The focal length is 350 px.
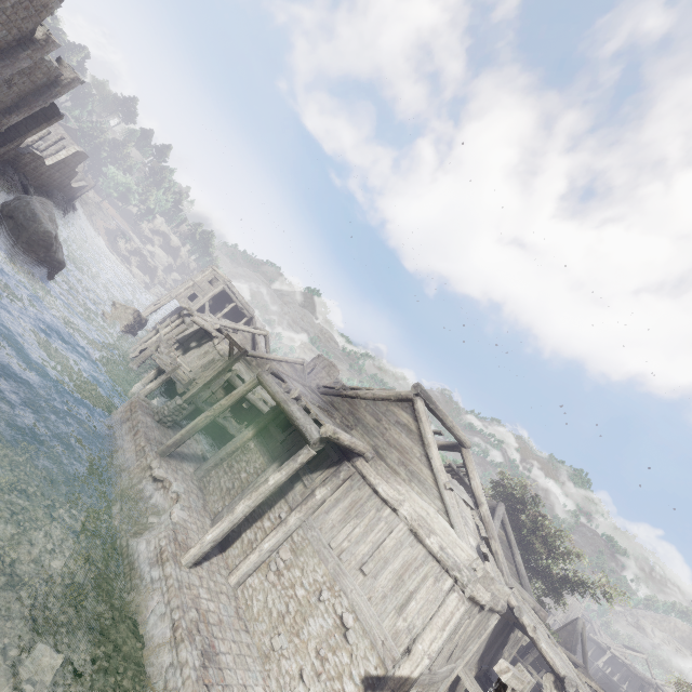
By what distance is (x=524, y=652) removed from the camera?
27.2 meters

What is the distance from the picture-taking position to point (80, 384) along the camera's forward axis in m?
15.6

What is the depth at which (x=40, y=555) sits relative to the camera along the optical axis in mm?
7676

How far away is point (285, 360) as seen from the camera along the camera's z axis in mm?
24750

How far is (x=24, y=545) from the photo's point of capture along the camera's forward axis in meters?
7.53

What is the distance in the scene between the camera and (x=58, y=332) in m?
18.2

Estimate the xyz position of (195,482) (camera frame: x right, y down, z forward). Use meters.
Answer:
(-5.95, 5.39, 13.64)

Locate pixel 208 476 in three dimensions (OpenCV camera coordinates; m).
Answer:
(-5.64, 5.33, 14.15)

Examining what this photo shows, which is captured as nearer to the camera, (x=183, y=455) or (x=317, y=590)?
(x=317, y=590)

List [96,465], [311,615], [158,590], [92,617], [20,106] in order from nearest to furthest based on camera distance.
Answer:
[92,617], [158,590], [311,615], [96,465], [20,106]

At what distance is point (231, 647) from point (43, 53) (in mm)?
33126

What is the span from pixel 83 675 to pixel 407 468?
8546mm

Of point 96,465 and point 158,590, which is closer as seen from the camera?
point 158,590

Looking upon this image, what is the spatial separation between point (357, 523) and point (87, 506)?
7856 millimetres

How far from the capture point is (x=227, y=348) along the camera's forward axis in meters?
23.5

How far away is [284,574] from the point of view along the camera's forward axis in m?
10.4

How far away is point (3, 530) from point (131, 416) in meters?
6.95

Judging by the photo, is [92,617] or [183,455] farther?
[183,455]

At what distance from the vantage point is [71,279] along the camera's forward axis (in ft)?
95.2

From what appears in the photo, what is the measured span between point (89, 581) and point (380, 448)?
8403 millimetres

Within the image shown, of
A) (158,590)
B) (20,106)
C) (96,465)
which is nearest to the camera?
(158,590)

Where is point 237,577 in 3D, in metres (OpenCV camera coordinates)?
(-3.32, 7.10, 10.59)

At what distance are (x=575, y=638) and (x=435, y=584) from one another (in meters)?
32.5
